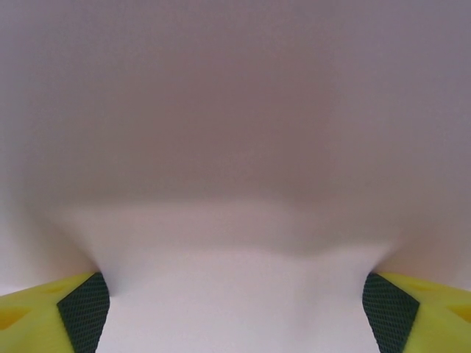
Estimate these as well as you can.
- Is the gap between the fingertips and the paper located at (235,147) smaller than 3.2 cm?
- No.
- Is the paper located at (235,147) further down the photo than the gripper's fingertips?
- No.
